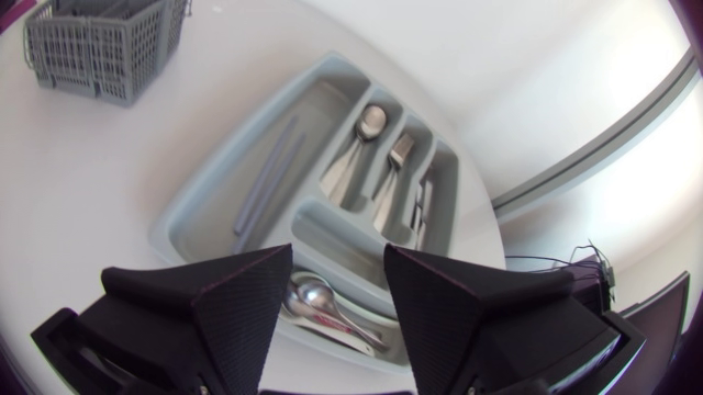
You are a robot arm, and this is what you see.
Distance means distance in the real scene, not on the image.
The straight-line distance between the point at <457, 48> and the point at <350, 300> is 24.2 inches.
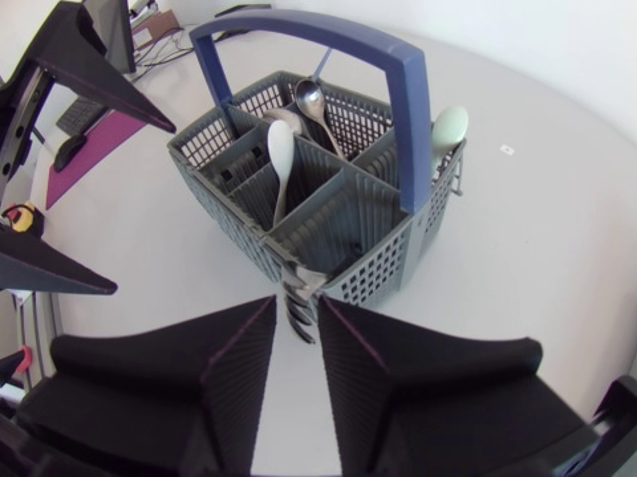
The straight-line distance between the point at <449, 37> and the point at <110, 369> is 29.1 inches.
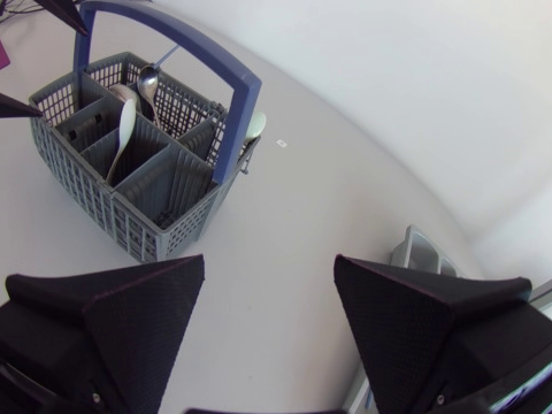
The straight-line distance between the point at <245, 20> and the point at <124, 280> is 29.8 inches.
